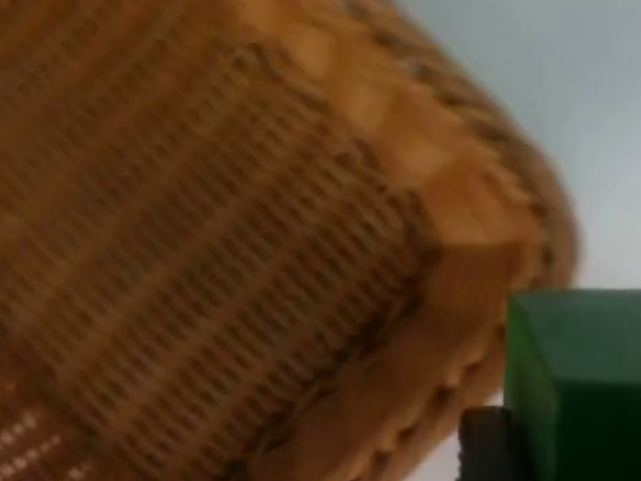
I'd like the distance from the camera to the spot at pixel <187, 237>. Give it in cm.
29.1 centimeters.

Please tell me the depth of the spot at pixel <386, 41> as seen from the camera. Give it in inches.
Estimated at 8.9 inches.

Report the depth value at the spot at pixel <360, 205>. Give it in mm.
Roughly 279 millimeters from the viewpoint.

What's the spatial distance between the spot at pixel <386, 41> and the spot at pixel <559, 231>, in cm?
The distance is about 6.7 centimeters.

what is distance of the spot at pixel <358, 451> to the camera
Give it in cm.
It's about 22.3 centimeters away.

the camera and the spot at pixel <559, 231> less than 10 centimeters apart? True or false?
False.

